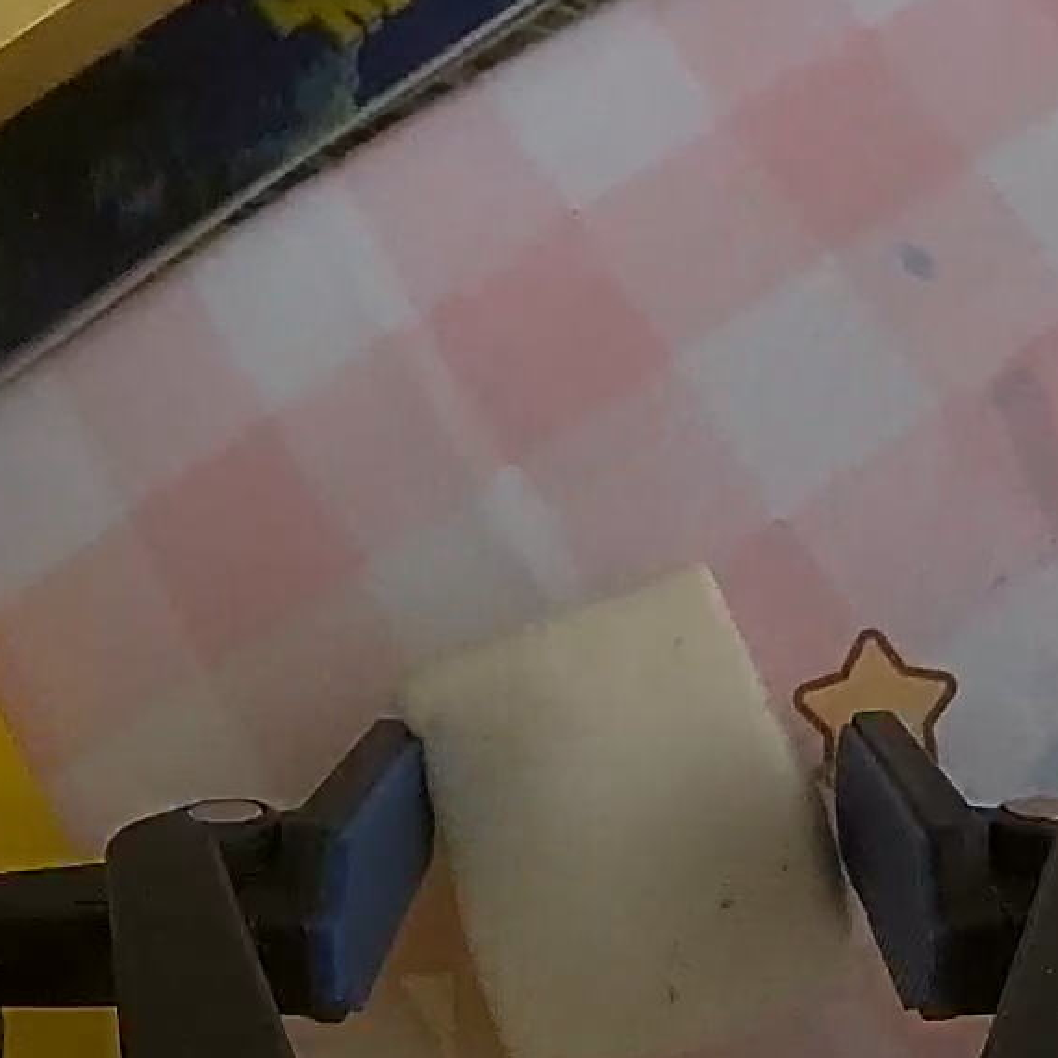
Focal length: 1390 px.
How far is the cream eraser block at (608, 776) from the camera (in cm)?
15.3
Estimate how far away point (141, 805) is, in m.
0.177
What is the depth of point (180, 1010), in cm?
7.2
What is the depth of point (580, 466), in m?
0.185
